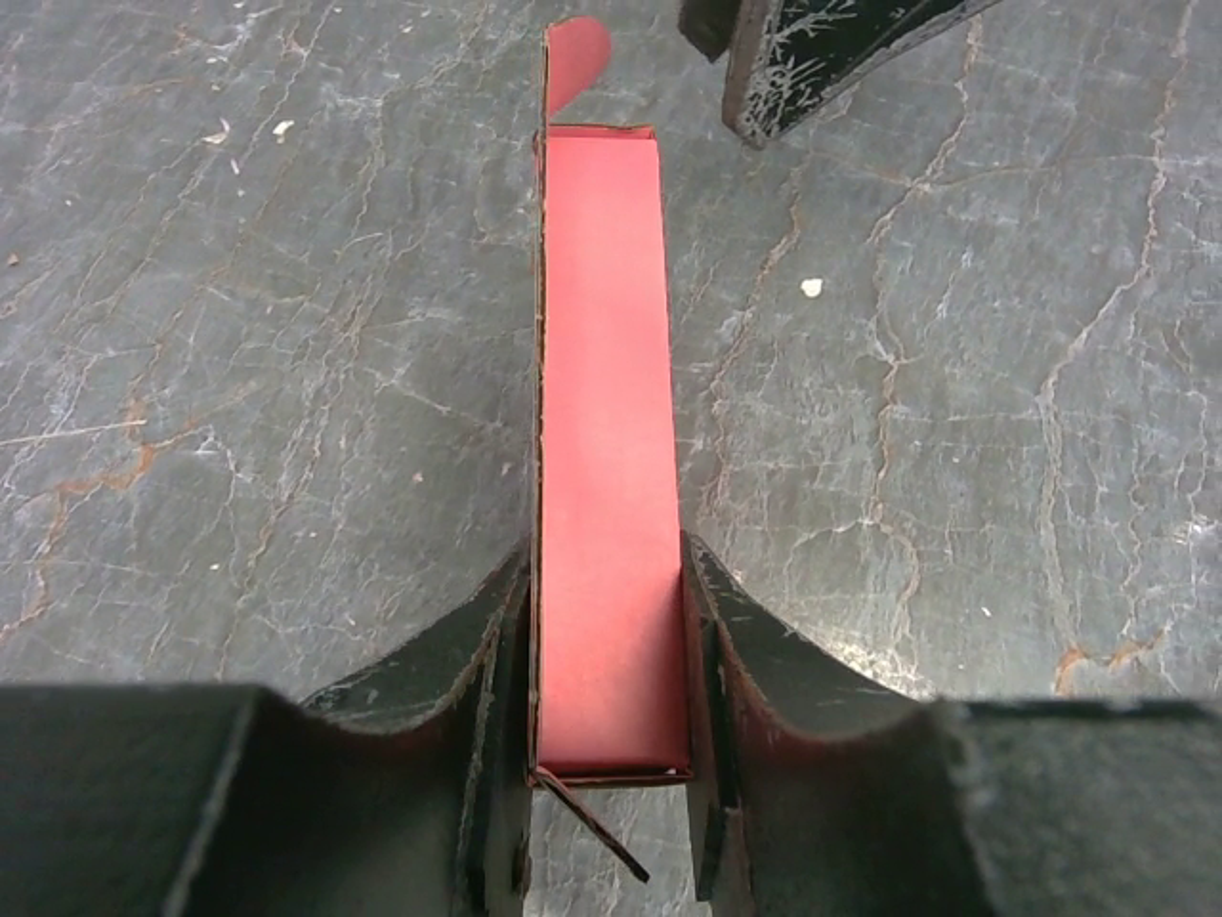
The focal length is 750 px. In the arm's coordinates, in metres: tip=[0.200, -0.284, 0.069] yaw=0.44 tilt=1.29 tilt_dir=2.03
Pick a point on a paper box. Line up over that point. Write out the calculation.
Paper box: pixel (608, 698)
Spot straight below the gripper: (611, 558)
Error right in the picture ≈ 0.002 m
Error up in the picture ≈ -0.030 m
Picture right, in the arm's axes = (cos(yaw), sin(yaw)) = (cos(0.44), sin(0.44)) = (0.905, 0.426)
Picture up, in the arm's axes = (-sin(yaw), cos(yaw)) = (-0.426, 0.905)
Move = error right × picture right + error up × picture up = 0.002 × (0.905, 0.426) + (-0.030) × (-0.426, 0.905) = (0.015, -0.026) m
Target = tip + move = (0.200, -0.284) + (0.015, -0.026) = (0.215, -0.310) m
Distance to move = √(0.015² + (-0.026)²) = 0.030 m
Lined up to begin with (within 0.02 m)? 0.030 ≥ 0.02, so no
